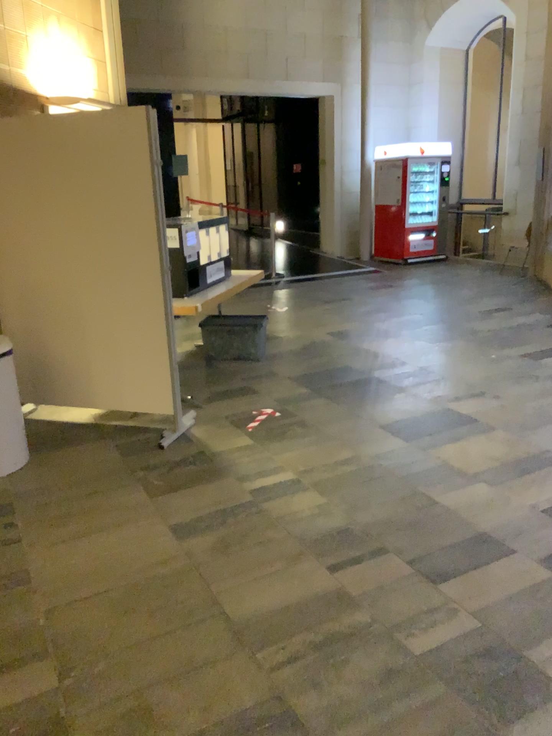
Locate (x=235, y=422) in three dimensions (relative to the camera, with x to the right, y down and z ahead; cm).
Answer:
(-26, 41, 403)

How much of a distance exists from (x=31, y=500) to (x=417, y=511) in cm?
191

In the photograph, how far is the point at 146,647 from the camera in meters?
2.10

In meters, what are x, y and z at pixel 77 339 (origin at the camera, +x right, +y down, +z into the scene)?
(-1.26, -0.13, 3.93)

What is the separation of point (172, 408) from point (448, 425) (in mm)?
1739

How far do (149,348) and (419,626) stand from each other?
90.1 inches

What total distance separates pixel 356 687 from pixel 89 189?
2.96m

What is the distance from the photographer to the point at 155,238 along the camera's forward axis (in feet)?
11.7

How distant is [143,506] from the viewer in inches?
119

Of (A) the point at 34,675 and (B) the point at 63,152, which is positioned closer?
(A) the point at 34,675

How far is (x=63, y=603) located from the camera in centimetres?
233

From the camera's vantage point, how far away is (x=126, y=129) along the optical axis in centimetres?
342

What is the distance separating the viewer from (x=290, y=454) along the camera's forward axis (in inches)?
140

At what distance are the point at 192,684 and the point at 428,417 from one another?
8.19 ft

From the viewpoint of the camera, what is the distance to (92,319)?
12.6 ft

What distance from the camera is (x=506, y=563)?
2.46m

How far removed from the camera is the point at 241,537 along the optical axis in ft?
8.98

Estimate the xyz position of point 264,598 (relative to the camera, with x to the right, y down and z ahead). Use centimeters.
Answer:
(-4, 90, 233)

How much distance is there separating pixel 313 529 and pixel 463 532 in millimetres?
656

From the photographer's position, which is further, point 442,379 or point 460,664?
point 442,379

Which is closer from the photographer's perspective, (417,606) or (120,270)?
(417,606)

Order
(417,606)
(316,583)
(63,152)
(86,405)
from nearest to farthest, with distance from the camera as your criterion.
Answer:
(417,606) → (316,583) → (63,152) → (86,405)

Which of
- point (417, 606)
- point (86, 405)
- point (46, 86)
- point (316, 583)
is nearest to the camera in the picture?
point (417, 606)
